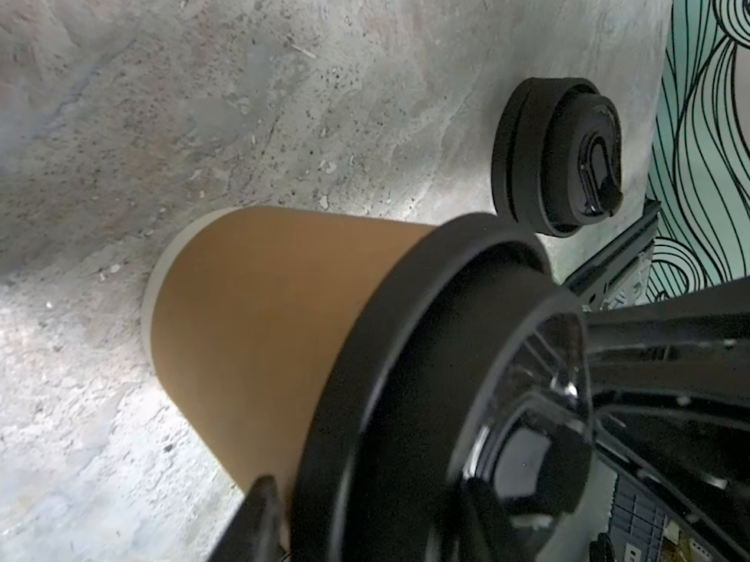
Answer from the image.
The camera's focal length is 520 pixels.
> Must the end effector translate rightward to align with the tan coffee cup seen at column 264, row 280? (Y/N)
N
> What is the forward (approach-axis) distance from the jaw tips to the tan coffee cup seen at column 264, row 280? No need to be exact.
around 4 cm
